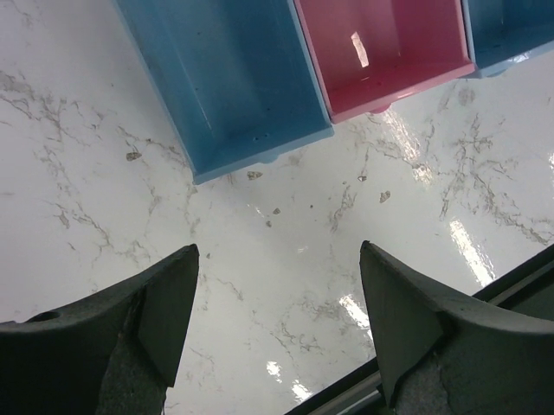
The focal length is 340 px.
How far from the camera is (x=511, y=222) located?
290 mm

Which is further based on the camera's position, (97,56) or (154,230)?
(154,230)

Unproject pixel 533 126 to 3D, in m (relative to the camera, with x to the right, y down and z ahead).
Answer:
(0.195, -0.064, 0.261)

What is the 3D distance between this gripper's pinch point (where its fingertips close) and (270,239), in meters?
0.121

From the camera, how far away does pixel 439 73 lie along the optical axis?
16.5 cm

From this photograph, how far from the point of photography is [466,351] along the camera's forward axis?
0.064 meters

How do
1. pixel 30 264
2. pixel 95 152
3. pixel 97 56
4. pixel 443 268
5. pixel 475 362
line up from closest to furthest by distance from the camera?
pixel 475 362 → pixel 97 56 → pixel 95 152 → pixel 30 264 → pixel 443 268

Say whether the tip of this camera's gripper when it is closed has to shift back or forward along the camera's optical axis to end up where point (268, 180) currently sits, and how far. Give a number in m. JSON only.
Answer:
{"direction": "forward", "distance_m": 0.104}

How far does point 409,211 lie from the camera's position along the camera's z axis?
27.5 cm

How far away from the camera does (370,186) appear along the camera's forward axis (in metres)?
0.263

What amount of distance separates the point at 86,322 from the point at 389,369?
91 millimetres

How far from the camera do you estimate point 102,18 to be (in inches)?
8.07

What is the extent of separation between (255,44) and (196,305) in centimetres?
20.7

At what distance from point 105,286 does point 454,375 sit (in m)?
0.269

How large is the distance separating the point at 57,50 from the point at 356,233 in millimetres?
242

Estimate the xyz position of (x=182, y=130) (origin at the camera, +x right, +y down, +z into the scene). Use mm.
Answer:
(-51, -40, 173)

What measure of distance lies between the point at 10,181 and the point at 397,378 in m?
0.268

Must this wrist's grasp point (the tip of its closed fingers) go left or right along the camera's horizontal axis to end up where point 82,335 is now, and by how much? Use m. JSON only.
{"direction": "left", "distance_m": 0.036}

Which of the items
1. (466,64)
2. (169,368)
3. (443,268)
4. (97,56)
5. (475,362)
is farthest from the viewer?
(443,268)

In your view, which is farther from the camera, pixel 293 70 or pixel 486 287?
pixel 486 287

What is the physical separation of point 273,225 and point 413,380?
0.605 ft

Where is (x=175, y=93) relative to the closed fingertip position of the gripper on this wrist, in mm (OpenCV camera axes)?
(-56, -81, 34)

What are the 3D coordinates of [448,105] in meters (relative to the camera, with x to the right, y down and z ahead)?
(0.122, -0.076, 0.247)

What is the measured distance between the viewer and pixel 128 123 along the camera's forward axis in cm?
22.8

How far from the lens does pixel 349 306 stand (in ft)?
0.994

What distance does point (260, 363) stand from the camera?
12.42 inches

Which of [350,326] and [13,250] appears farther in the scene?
[350,326]
